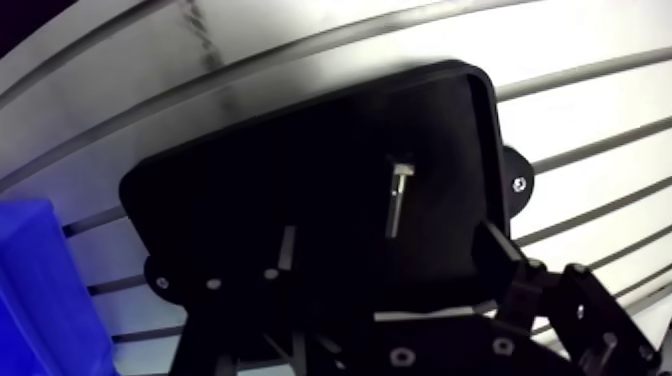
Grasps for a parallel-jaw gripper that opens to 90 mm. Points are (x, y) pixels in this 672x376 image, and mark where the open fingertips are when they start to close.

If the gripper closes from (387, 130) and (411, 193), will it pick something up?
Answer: No

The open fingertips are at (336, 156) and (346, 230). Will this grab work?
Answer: No

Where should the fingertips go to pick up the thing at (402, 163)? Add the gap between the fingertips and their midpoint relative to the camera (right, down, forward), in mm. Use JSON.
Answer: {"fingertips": [[401, 134], [403, 184]], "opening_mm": 27, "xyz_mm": [40, -16, 189]}

